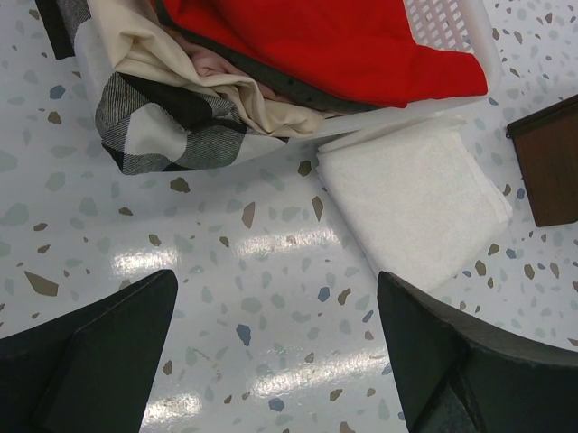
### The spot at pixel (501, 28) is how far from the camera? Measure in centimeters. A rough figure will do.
About 49 cm.

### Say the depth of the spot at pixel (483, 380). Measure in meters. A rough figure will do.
About 0.07 m.

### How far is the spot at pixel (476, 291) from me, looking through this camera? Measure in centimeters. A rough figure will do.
About 41 cm.

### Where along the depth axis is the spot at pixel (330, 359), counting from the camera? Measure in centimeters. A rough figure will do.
About 35 cm.

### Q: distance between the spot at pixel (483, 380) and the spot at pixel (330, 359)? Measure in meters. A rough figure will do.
About 0.31 m.

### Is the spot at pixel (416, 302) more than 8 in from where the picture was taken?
No.

